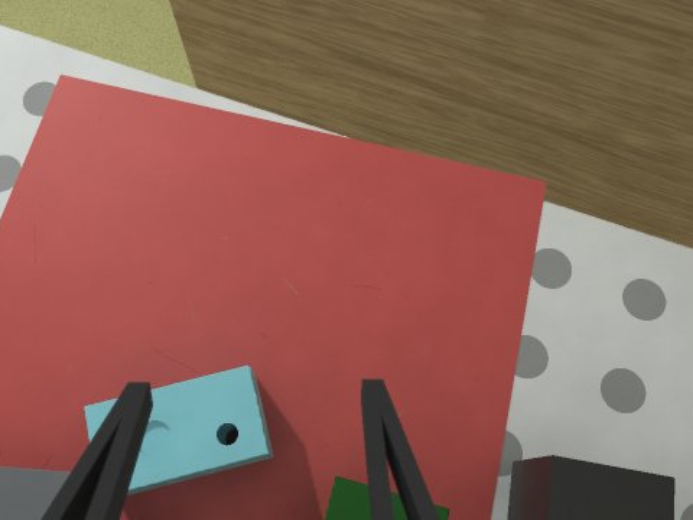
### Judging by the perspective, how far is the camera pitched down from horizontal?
72°

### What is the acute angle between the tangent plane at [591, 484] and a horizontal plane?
0°

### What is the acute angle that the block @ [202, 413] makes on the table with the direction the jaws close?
14°

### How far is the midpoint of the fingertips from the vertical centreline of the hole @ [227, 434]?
4.4 cm

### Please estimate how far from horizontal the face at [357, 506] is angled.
0°

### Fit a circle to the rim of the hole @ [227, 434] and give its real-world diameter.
1.2 cm

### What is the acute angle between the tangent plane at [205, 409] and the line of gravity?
90°

